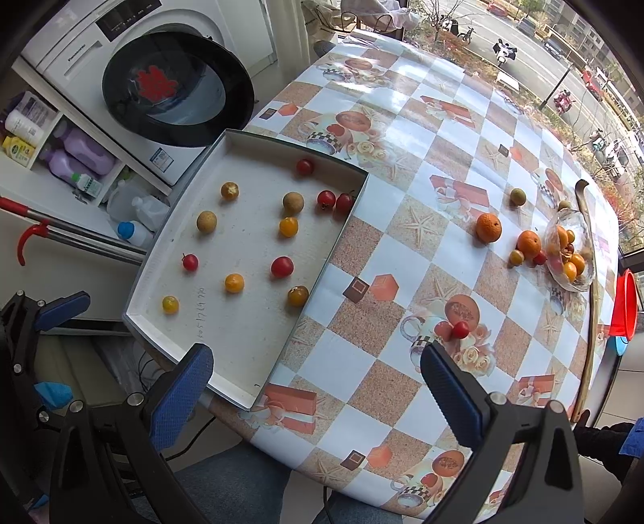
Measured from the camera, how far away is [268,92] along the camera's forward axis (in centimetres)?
101.2

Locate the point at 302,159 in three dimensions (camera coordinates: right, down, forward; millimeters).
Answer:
(-17, -147, 288)

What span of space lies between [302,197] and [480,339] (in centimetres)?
27.8

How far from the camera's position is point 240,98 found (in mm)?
498

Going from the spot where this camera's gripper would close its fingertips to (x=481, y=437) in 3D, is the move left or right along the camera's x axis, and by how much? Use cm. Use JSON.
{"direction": "right", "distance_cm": 5.2}

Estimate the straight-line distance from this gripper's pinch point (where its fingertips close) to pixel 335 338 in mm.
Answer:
143

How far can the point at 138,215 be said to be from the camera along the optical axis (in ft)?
2.423

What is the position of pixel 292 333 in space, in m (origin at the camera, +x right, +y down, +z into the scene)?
(-0.023, 0.057, 0.237)

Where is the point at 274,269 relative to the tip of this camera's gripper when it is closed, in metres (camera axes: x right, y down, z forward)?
(-0.045, -0.043, 0.134)

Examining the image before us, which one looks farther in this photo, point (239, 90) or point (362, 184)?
point (239, 90)

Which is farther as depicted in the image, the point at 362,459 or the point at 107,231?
the point at 107,231

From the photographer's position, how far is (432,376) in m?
0.094

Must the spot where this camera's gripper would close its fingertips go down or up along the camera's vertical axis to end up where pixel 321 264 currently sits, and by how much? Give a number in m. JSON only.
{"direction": "up", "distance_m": 0.049}

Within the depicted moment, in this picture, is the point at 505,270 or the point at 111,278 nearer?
the point at 505,270

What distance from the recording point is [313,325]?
27.1cm

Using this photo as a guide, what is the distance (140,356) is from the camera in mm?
842

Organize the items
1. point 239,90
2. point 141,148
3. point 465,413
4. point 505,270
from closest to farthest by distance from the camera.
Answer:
point 465,413 < point 505,270 < point 239,90 < point 141,148

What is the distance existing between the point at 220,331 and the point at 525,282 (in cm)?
40.8

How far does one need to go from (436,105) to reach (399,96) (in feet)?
0.216

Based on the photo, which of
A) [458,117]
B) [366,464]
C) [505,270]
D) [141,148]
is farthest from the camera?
[141,148]

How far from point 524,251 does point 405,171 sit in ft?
0.654

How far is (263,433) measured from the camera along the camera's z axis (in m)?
0.247

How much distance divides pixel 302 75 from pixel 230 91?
262mm

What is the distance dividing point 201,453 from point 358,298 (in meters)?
1.005

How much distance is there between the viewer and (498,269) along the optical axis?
260 mm

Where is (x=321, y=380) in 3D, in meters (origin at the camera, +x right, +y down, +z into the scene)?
(0.007, 0.117, 0.260)

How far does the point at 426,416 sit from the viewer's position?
24.0cm
